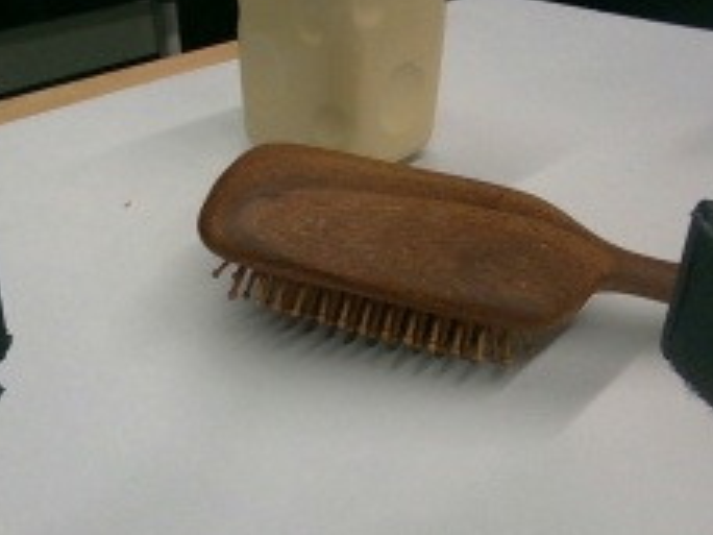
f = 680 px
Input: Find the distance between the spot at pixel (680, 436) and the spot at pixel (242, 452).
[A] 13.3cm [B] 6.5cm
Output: A
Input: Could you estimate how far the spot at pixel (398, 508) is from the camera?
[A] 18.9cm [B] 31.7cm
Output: A
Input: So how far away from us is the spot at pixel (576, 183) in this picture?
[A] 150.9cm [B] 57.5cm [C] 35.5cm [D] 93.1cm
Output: C
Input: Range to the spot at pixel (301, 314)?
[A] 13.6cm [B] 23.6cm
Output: B
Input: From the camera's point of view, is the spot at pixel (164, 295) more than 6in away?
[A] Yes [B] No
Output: A
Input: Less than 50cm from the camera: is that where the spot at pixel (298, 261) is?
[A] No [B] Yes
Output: B
